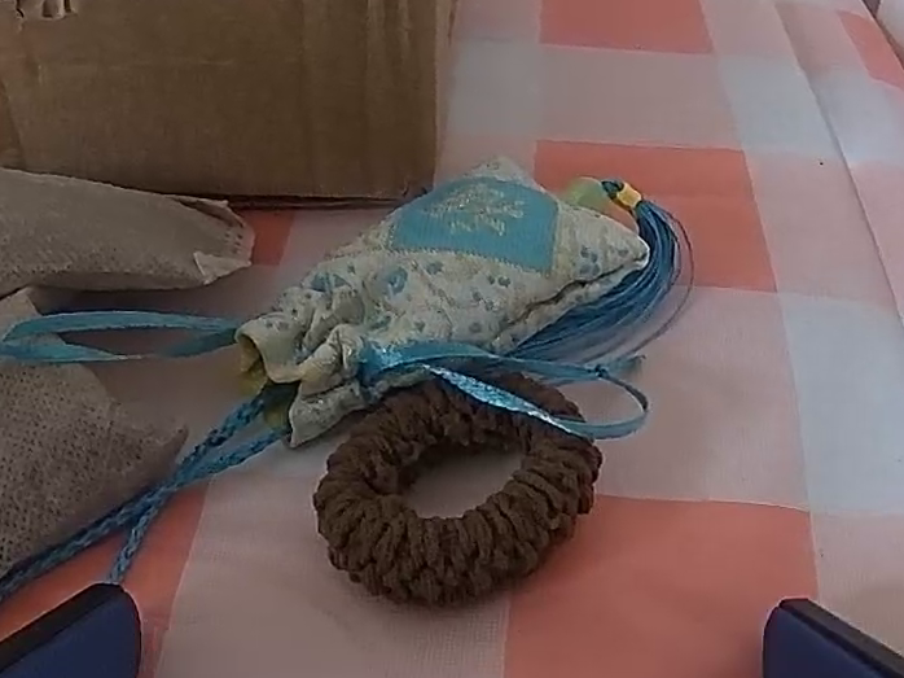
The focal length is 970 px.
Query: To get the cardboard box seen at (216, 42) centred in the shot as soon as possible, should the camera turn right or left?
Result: Left
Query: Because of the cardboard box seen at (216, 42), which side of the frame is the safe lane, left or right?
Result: Right
